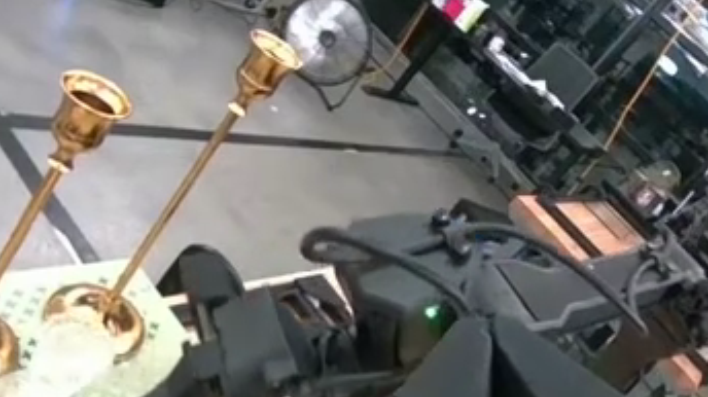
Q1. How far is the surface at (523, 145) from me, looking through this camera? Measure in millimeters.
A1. It's roughly 4234 mm from the lens.

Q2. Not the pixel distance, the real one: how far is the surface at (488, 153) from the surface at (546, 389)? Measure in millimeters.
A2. The distance is about 4425 mm.

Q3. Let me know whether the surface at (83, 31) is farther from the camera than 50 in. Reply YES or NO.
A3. YES.

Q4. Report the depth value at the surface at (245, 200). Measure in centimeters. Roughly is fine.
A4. It's about 278 cm away.

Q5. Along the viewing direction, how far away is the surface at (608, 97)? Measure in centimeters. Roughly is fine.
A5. Its depth is about 396 cm.

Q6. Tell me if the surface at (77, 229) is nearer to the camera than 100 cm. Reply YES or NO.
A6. NO.

